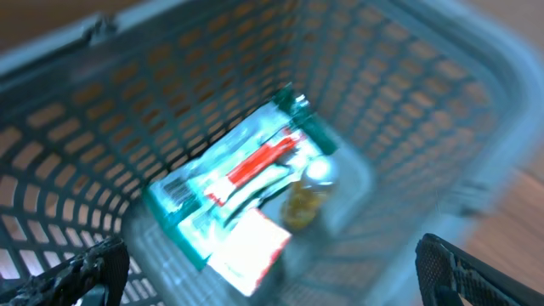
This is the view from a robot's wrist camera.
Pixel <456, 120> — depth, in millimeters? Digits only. 286
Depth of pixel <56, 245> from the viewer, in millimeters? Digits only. 249
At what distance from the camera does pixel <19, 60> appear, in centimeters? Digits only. 18.9
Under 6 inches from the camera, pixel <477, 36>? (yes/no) No
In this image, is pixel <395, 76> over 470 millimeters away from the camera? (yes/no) No
